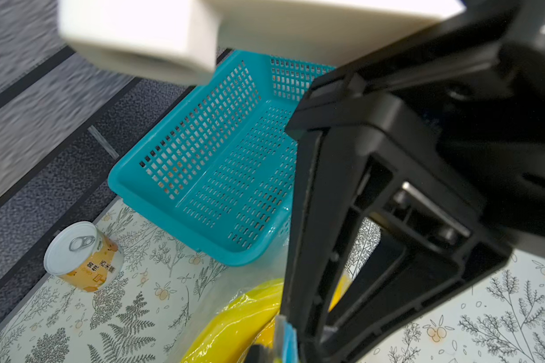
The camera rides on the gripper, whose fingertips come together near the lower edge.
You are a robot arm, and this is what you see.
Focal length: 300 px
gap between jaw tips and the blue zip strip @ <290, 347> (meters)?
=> 0.015
